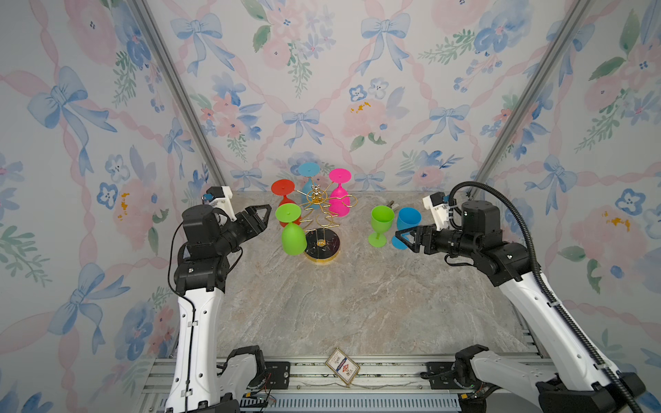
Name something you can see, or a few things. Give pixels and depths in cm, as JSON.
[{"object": "red wine glass", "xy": [284, 187], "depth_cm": 82.7}, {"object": "green wine glass on rack", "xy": [293, 239], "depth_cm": 81.8}, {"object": "aluminium base rail", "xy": [385, 385], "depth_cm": 74.4}, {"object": "pink wine glass", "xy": [340, 198], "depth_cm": 80.7}, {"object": "teal wine glass", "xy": [308, 170], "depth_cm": 88.1}, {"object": "gold wine glass rack", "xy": [322, 243], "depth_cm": 102.4}]
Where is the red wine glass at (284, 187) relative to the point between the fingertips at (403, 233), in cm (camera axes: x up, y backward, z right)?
13.9, -13.2, -34.8
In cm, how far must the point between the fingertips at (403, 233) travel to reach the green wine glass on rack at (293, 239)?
34.0
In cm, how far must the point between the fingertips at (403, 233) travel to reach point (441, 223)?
10.9
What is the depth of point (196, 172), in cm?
102.7
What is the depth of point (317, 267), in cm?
99.0
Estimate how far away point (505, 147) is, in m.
1.033
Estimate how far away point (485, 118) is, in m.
0.983
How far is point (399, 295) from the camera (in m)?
0.920
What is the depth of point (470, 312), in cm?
88.2
